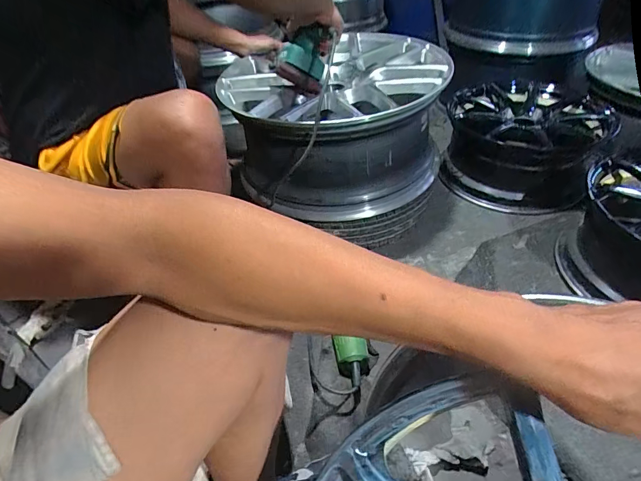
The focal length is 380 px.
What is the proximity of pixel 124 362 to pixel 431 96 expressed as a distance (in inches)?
27.89

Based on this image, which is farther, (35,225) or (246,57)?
(246,57)

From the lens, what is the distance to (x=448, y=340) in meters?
0.205

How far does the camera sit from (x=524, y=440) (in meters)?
0.239

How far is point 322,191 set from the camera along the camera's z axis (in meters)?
0.844

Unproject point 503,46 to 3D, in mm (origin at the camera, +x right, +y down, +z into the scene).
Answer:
(628, -667, 1301)

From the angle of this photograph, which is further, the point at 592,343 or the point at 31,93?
the point at 31,93

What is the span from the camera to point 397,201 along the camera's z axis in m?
0.881

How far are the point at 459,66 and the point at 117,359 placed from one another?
4.407 ft

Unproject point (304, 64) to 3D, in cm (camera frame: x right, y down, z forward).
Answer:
(-3.4, -36.3, 78.3)

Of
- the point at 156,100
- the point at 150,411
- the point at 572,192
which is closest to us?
the point at 150,411

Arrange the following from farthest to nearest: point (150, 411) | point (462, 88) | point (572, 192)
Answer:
point (462, 88), point (572, 192), point (150, 411)

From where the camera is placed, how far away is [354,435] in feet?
0.950

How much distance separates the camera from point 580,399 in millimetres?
196

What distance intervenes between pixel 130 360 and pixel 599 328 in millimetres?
307

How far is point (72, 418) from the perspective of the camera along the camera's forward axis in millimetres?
262

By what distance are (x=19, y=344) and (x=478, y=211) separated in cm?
104.2

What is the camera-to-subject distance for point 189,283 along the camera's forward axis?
227mm

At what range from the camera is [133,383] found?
27.8cm

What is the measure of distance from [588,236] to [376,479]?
821mm

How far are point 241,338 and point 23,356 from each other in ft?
1.435

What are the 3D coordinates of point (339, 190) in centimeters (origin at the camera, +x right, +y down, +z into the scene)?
(4.3, -11.1, 84.3)

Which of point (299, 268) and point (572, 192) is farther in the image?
point (572, 192)
